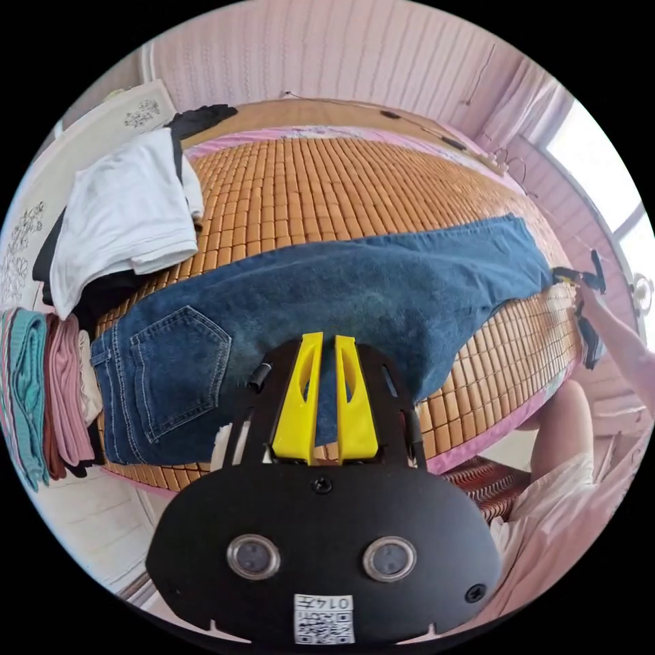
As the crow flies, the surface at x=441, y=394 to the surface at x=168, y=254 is 0.429 metres.
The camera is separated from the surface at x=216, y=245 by 0.292 metres.
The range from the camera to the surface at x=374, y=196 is 0.367 metres.
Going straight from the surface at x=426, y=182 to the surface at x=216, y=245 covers 0.588 metres.
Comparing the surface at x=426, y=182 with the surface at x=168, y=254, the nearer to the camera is the surface at x=168, y=254.
